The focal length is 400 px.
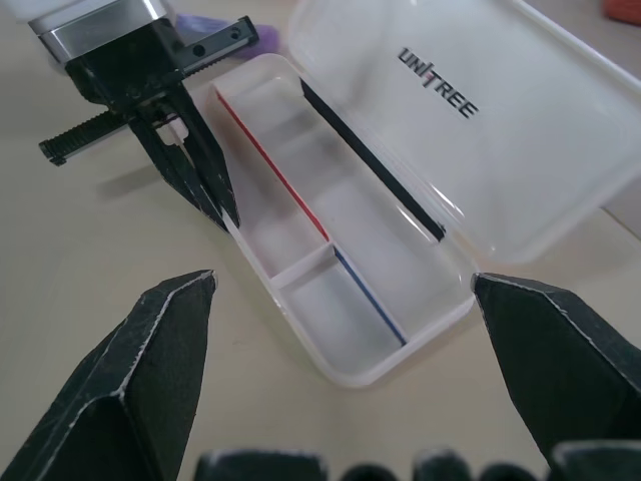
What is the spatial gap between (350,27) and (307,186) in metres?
0.097

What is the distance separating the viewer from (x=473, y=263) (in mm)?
207

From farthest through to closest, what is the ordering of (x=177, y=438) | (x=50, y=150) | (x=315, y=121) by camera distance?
1. (x=315, y=121)
2. (x=50, y=150)
3. (x=177, y=438)

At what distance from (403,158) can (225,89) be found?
138mm

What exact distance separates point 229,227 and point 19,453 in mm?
158

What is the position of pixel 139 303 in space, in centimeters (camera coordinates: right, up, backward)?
(-3.4, -1.2, -7.7)

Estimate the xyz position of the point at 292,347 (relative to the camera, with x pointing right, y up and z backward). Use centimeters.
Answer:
(-1.1, -5.1, -19.0)

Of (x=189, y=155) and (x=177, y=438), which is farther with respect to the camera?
(x=189, y=155)

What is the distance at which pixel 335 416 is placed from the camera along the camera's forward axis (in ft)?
0.572

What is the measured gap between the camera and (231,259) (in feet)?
0.695

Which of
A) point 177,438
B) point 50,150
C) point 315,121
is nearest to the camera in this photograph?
point 177,438

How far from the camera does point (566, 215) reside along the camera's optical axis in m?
0.179

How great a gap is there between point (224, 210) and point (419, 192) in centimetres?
10.6

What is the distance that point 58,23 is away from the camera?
0.150m

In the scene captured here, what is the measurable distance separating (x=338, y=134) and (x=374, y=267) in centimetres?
9.6

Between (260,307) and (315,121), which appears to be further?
(315,121)

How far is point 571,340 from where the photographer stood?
0.067 meters

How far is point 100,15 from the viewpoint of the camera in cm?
15.5

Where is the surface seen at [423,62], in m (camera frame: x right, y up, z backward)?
(0.057, 0.096, -0.209)

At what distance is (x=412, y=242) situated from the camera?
0.702ft

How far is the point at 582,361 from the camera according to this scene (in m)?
0.065

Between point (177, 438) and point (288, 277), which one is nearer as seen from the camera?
point (177, 438)

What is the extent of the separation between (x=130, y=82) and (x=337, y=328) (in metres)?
0.146
